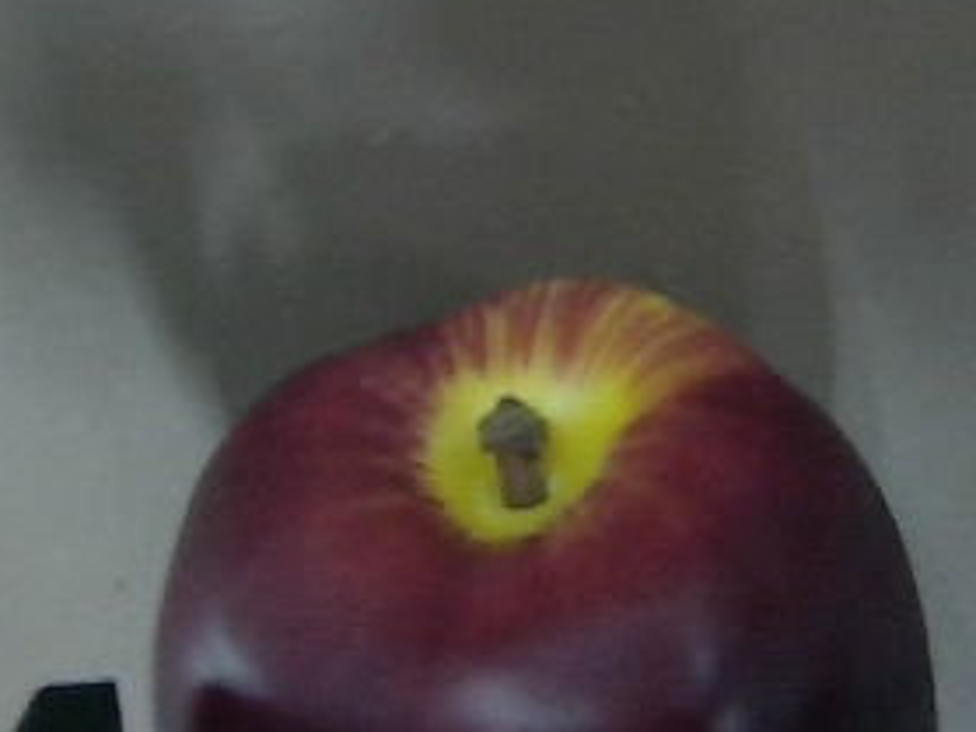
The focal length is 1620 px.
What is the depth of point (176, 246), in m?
0.187
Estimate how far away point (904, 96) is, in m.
0.181
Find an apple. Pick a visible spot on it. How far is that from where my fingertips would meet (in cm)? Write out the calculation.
Where the fingertips would meet: pixel (607, 711), depth ≈ 16.0 cm
Apple: pixel (547, 656), depth ≈ 14.1 cm
Ahead = object depth − fingertip depth = 14.1 − 16.0 = -1.9 cm
Right of the fingertips ≈ -0.7 cm
Down from the fingertips ≈ -1.2 cm
Total distance = √(ahead² + right² + down²) = √((-1.9)² + (-0.7)² + (-1.2)²) = 2.4 cm
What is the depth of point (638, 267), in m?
0.188
